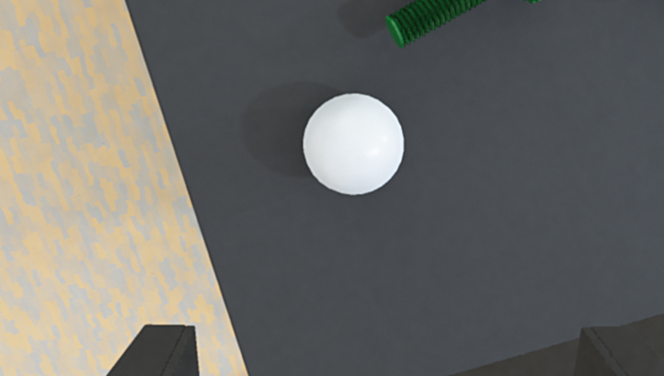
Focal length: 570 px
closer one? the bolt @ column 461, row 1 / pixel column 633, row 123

The bolt @ column 461, row 1.

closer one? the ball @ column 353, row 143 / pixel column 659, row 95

The ball @ column 353, row 143.

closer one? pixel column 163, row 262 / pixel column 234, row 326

Pixel column 234, row 326.

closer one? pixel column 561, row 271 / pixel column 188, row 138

Pixel column 188, row 138.

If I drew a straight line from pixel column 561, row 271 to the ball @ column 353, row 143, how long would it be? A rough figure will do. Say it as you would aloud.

Two hundred five millimetres.

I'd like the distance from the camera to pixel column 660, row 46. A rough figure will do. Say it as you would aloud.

Three hundred sixty-three millimetres.

